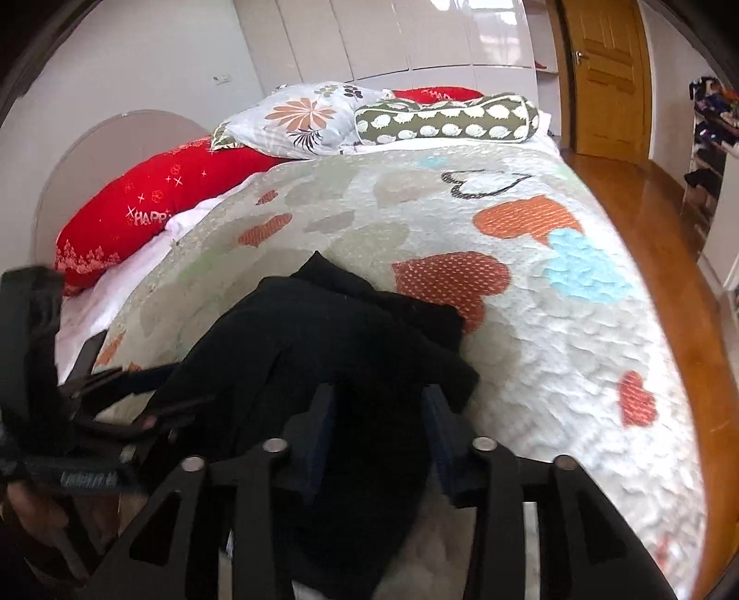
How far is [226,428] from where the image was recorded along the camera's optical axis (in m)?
0.135

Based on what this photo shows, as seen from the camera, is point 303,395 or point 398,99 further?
point 398,99

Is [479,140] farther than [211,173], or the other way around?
[211,173]

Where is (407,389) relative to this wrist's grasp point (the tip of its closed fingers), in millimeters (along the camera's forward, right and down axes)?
(7, 14, -2)

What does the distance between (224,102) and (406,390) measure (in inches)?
98.14

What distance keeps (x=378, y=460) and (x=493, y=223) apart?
232 mm

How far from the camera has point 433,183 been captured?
0.352m

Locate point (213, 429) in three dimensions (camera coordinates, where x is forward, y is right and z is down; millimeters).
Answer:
(133, -92, 63)

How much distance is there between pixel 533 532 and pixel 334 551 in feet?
0.313

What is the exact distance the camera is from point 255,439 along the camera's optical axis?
0.129 meters

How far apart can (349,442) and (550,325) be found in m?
0.153

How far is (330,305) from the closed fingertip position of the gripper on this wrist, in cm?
6.7

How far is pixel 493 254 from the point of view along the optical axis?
0.224 metres

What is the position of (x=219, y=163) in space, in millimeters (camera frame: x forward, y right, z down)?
(631, -448, -443)

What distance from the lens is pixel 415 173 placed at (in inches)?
15.46

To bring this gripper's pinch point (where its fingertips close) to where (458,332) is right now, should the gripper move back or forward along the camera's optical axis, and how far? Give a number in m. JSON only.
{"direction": "forward", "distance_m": 0.044}

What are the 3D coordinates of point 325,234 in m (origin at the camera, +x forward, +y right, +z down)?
(0.323, -0.060, -0.099)

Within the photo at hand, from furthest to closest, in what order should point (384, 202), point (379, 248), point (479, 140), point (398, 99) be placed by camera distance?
point (398, 99) → point (479, 140) → point (384, 202) → point (379, 248)

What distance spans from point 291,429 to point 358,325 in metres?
0.077

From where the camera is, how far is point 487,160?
0.390m

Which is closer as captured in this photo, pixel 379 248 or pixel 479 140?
pixel 379 248

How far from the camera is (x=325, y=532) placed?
102 mm

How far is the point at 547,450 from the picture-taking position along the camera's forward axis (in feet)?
0.399

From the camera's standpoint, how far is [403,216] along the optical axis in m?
0.303

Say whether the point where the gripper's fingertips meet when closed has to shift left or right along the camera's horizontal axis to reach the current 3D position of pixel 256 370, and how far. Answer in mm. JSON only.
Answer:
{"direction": "left", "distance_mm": 69}

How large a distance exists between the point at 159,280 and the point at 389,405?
1.565 ft

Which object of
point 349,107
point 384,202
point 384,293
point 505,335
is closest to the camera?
point 505,335
